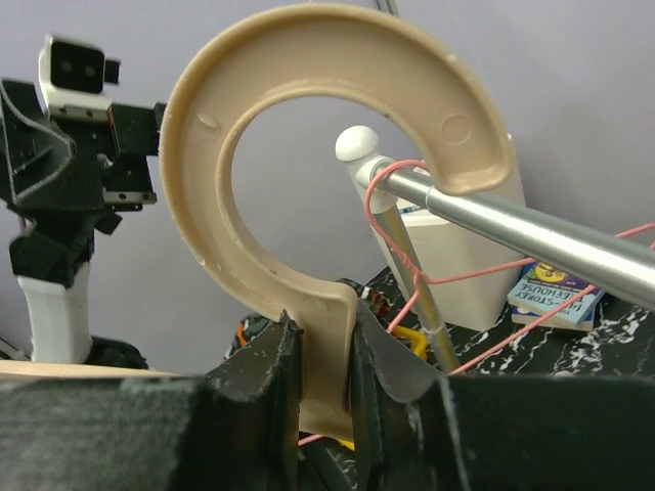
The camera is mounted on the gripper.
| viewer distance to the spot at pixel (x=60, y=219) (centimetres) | 39.8 |
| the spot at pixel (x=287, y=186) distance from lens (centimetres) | 92.4 |
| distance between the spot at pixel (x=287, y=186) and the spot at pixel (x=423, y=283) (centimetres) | 62.5 |
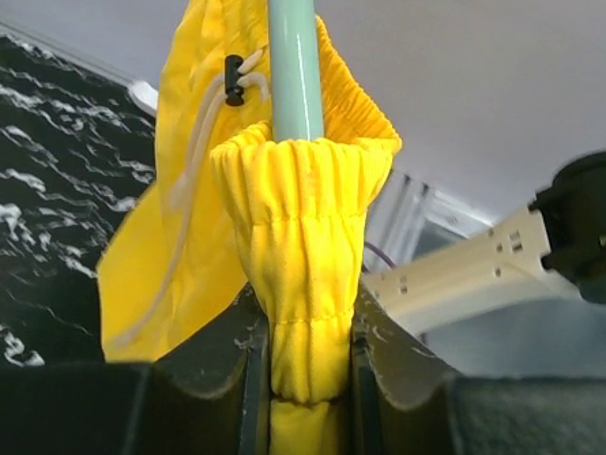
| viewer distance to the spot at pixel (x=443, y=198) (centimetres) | 78.7 |
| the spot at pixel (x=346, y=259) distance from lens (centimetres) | 9.0 |
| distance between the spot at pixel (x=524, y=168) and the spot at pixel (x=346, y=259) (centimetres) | 68.5 |
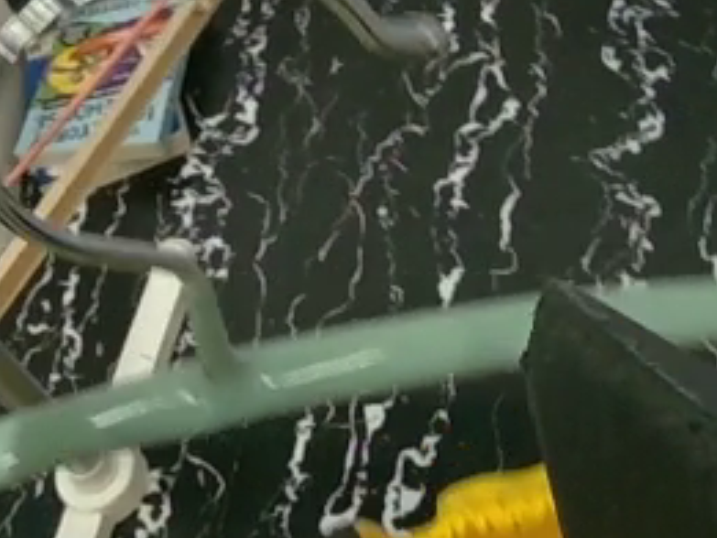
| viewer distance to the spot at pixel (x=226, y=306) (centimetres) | 80.8 |
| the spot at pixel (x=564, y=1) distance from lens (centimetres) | 89.5 |
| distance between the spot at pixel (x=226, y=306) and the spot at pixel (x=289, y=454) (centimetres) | 13.2 |
